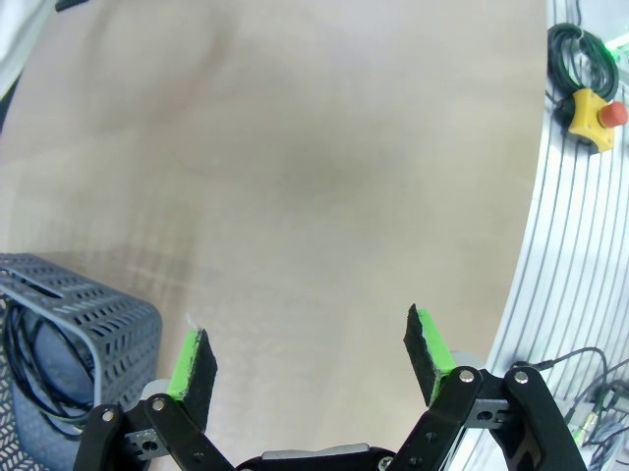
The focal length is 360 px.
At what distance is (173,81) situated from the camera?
0.299 metres

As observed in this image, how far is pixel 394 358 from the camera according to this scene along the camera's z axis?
0.307 metres

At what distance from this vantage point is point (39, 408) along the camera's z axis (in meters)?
0.254

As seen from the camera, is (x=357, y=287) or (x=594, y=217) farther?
(x=594, y=217)

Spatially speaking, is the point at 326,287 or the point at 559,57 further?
the point at 559,57

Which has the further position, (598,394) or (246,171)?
(598,394)

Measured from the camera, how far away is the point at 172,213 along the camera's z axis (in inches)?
11.90

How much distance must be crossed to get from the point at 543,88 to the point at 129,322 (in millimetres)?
449

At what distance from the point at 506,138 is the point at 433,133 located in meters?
0.078

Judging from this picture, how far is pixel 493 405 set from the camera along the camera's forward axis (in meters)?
0.086

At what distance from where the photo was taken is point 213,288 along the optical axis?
304 mm

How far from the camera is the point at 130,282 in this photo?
0.303 metres

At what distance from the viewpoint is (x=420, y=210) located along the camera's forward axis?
0.304 metres

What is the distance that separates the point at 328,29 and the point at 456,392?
1.065 ft

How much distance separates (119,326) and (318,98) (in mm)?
248

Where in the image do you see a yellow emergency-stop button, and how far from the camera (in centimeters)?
(593, 110), 39.1 centimeters

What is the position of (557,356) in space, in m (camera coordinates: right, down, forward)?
(0.386, 0.185, 0.456)

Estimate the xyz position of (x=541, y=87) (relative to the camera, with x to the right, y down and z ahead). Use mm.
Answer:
(241, -164, 303)
